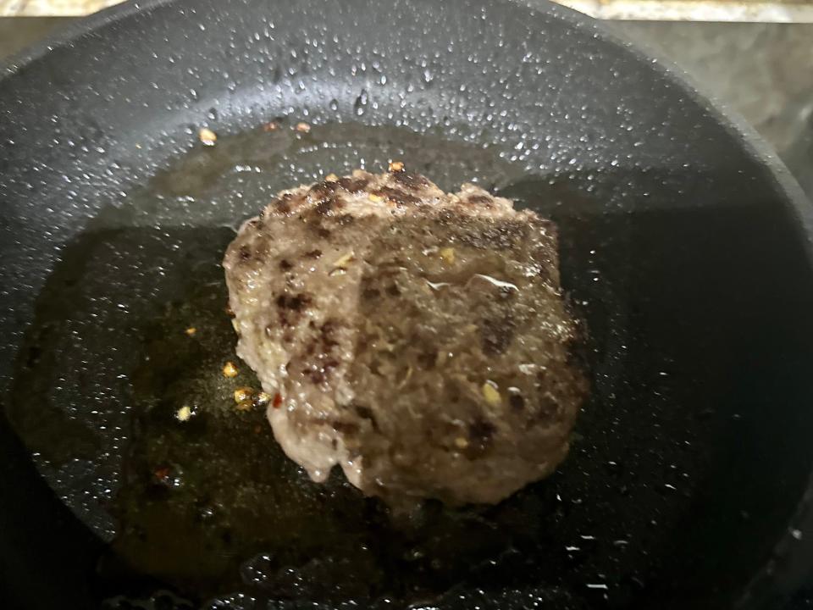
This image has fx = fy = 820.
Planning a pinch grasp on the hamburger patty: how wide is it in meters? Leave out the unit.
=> 0.110
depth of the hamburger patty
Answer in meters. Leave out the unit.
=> 0.228
